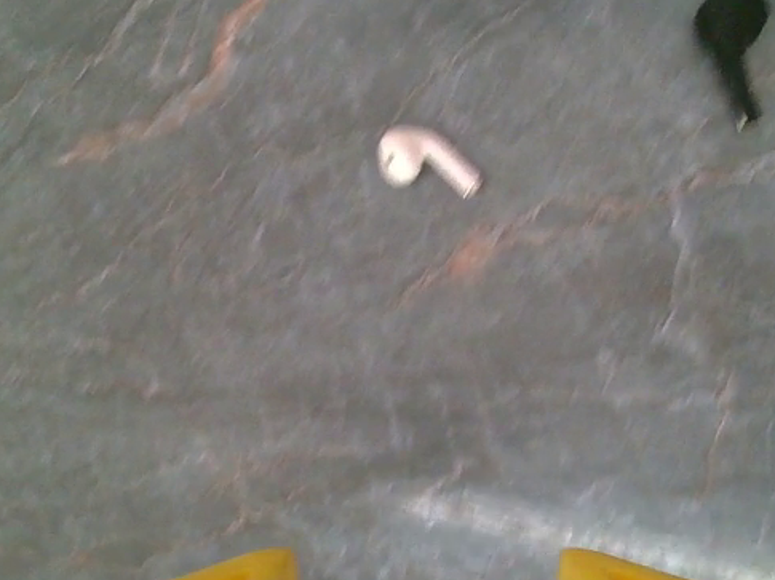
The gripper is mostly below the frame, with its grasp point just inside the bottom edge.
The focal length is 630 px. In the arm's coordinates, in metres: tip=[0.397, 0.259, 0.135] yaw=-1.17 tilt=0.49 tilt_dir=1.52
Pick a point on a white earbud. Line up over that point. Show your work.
White earbud: at (427, 157)
Where the gripper would land: (584, 376)
Offset right in the image ≈ -0.052 m
Offset up in the image ≈ 0.065 m
Image right, in the arm's axes = (cos(yaw), sin(yaw)) = (cos(-1.17), sin(-1.17)) = (0.390, -0.921)
Image up, in the arm's axes = (-sin(yaw), cos(yaw)) = (0.921, 0.390)
Move = offset right × image right + offset up × image up = -0.052 × (0.390, -0.921) + 0.065 × (0.921, 0.390) = (0.040, 0.073) m
Target = tip + move = (0.397, 0.259) + (0.040, 0.073) = (0.437, 0.332) m
Distance to move = √(0.040² + 0.073²) = 0.083 m
Lined up before the move (within 0.02 m)? 0.083 ≥ 0.02, so no
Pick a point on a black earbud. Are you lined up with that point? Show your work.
Black earbud: at (731, 31)
Where the gripper would land: (584, 376)
Offset right in the image ≈ 0.031 m
Offset up in the image ≈ 0.094 m
Image right, in the arm's axes = (cos(yaw), sin(yaw)) = (cos(-1.17), sin(-1.17)) = (0.390, -0.921)
Image up, in the arm's axes = (-sin(yaw), cos(yaw)) = (0.921, 0.390)
Move = offset right × image right + offset up × image up = 0.031 × (0.390, -0.921) + 0.094 × (0.921, 0.390) = (0.099, 0.008) m
Target = tip + move = (0.397, 0.259) + (0.099, 0.008) = (0.496, 0.267) m
Distance to move = √(0.099² + 0.008²) = 0.099 m
Lined up (within 0.02 m)? 0.099 ≥ 0.02, so no
